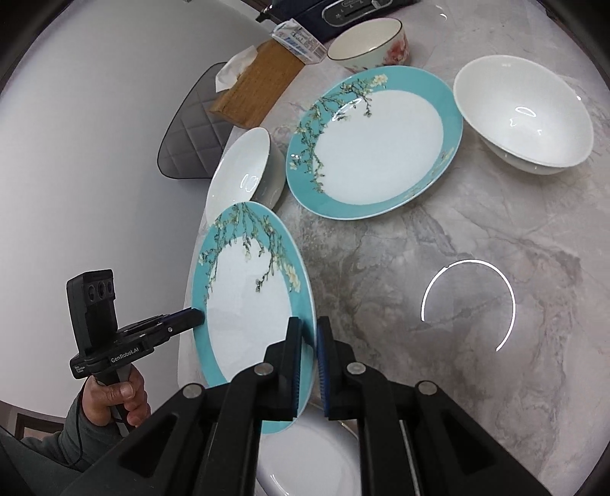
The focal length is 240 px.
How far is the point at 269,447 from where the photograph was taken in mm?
217

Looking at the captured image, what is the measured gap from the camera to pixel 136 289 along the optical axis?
723mm

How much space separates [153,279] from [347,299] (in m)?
0.86

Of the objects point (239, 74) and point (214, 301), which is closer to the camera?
point (214, 301)

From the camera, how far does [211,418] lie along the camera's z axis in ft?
0.20

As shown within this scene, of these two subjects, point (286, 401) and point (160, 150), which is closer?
point (286, 401)

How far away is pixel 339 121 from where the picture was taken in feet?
0.78

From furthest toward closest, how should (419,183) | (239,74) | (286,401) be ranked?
(239,74) → (419,183) → (286,401)

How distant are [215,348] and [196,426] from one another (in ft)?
0.57

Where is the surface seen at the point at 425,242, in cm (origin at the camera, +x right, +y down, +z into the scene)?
(8.8, -1.6, 15.8)

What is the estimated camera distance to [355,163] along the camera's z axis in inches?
8.42

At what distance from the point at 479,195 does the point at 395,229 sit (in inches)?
2.93

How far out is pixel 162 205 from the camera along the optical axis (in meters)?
0.78

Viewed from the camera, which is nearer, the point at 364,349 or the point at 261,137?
the point at 364,349

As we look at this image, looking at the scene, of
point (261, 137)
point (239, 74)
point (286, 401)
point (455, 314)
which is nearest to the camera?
point (286, 401)

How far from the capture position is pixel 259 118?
1.320 ft

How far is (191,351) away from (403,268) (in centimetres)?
38.7

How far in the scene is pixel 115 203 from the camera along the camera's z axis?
0.62 metres

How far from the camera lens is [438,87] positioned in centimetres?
15.6

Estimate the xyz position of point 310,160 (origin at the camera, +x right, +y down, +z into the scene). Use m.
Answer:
(0.005, -0.119, 0.251)

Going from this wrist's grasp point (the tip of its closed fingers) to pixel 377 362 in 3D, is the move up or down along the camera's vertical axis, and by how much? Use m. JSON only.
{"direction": "down", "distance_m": 0.039}

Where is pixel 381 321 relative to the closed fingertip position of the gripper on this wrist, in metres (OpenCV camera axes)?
(0.056, 0.007, 0.042)

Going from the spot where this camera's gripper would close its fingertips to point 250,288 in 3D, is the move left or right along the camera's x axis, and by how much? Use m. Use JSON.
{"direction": "left", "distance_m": 0.045}

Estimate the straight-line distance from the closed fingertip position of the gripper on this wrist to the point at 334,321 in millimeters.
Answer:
73

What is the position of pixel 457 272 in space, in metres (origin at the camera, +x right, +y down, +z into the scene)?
(0.105, 0.005, 0.139)

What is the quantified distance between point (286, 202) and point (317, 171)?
5.2 centimetres

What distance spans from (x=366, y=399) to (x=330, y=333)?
44 mm
